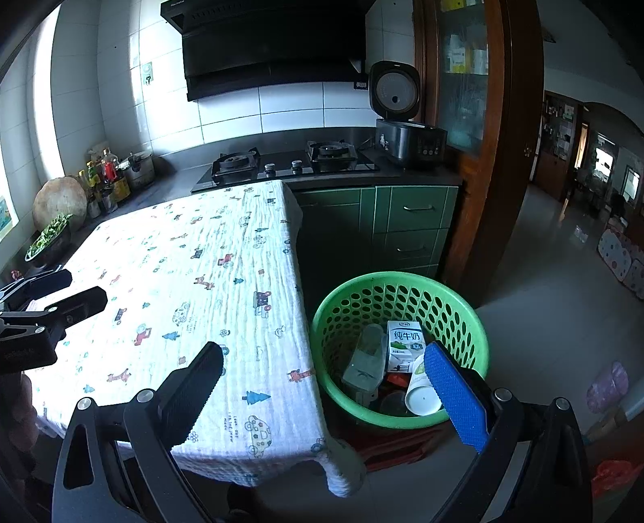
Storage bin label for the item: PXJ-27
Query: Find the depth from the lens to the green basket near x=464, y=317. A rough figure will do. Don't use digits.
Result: Three hundred fifty-four millimetres
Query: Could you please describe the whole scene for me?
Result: This is a kitchen with a gas hob under a dark range hood, white wall tiles and dark green cabinets. A patterned cloth is spread over a surface in front, next to a green basket holding a few items. Black gripper parts reach in from both sides, and another room is visible on the right.
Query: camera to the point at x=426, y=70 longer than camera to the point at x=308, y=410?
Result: Yes
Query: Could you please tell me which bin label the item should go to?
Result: The item should go to the bin labelled PXJ-27.
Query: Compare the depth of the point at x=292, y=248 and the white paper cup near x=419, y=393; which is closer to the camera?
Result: The white paper cup near x=419, y=393
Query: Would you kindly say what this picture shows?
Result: The picture shows a home kitchen seen from between black robotic grippers, with a cloth-covered surface and a green basket of items.
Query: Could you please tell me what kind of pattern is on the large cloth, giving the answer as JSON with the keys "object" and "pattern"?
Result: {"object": "cloth", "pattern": "small colourful cartoon-like drawings on a white background"}
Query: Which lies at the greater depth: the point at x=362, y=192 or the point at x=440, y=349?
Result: The point at x=362, y=192
